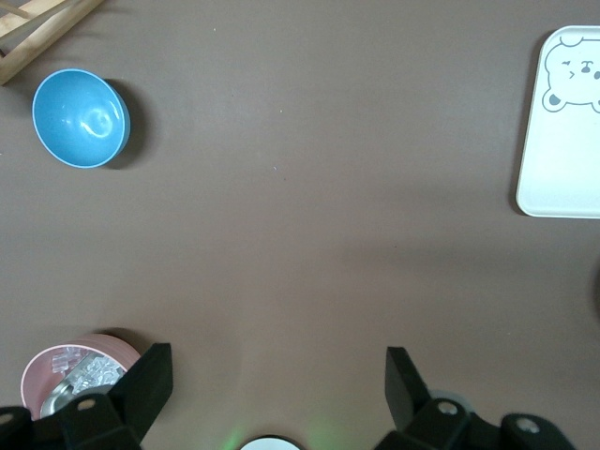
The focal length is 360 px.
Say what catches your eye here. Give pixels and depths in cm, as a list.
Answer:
- cream bear tray [562, 141]: 53.7 cm

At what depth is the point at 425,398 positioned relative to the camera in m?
0.115

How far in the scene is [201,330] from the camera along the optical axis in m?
0.639

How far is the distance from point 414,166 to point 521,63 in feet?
0.675

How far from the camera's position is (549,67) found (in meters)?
0.515

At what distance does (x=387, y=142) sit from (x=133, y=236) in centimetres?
44.0

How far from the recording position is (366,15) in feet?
1.688

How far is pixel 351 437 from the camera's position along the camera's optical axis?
26.60 inches

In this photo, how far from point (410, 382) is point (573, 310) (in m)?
0.641

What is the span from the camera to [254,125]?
21.88 inches

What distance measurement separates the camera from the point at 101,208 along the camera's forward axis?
1.960 feet

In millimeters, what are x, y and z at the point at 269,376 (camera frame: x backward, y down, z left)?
(-654, 266, 61)

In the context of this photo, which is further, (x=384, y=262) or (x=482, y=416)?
(x=482, y=416)

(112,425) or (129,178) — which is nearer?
(112,425)

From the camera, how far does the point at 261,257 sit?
1.980ft

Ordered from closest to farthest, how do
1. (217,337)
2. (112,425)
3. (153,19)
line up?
(112,425) → (153,19) → (217,337)

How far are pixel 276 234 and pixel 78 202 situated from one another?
332mm

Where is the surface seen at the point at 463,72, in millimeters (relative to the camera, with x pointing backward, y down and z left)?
(-526, -228, -234)
